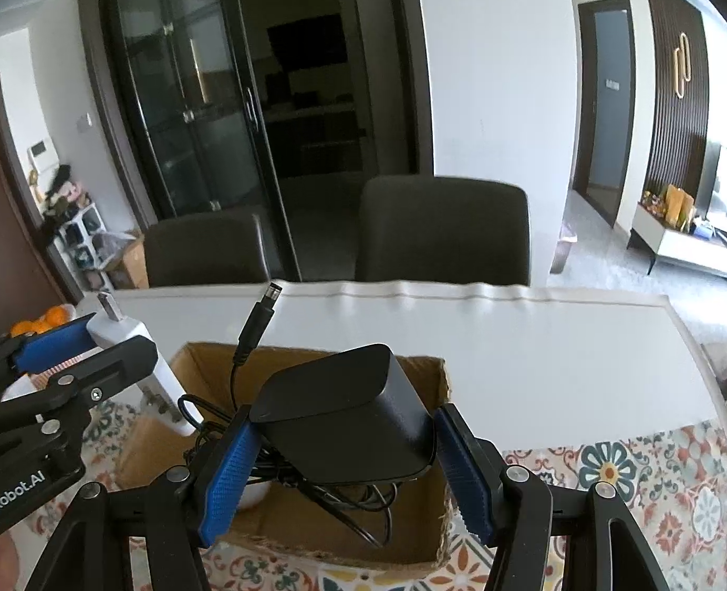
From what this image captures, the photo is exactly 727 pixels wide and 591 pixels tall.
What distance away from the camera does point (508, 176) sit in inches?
46.99

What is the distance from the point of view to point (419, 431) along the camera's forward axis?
97 millimetres

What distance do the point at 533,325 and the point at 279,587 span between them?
48.1 cm

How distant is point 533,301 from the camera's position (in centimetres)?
49.2

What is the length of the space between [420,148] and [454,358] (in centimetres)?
100.5

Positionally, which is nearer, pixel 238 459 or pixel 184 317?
pixel 238 459

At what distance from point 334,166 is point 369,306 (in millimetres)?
2899

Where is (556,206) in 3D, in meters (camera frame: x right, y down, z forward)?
(0.866, -0.415, 1.235)

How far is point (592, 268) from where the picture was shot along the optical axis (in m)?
1.770

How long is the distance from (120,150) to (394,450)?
1.914 m

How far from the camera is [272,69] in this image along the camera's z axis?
244.3cm

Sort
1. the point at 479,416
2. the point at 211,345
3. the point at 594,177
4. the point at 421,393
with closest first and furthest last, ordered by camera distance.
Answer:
the point at 421,393 < the point at 211,345 < the point at 479,416 < the point at 594,177

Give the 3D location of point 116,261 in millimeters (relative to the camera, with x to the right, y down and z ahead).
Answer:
(-1379, -229, 1434)

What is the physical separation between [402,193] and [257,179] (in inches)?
41.82

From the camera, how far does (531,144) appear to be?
3.546ft

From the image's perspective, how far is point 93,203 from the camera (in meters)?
1.401

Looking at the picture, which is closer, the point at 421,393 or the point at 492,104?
the point at 421,393

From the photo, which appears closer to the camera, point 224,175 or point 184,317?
point 184,317

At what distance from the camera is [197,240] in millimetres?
645

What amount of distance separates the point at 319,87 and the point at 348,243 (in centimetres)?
171.1

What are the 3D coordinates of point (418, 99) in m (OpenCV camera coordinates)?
(0.211, -0.736, 1.040)

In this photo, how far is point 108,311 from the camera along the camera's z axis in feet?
0.401

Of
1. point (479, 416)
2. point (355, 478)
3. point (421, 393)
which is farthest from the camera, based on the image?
point (479, 416)
